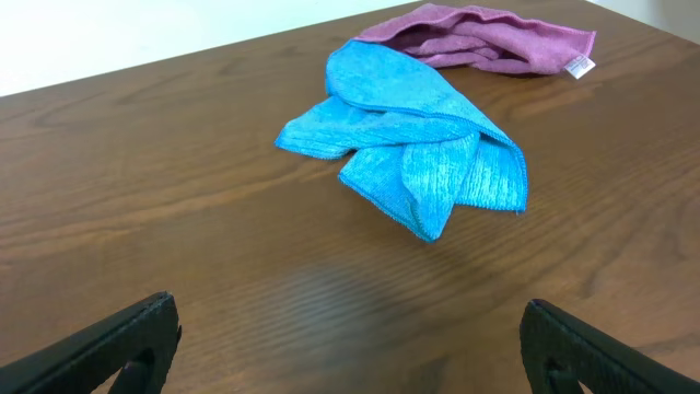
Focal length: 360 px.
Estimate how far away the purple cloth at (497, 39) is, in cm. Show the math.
Physical size ≈ 25.0 cm
Opposite edges: (367, 29), (591, 47)
Size in pixels = √((591 - 367)² + (47 - 29)²) = 225 px
Distance from the camera = focal length × physical size / size in pixels = 360 × 25.0 / 225 = 40.0 cm
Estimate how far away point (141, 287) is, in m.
0.261
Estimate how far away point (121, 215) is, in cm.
31.5
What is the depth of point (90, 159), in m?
0.376
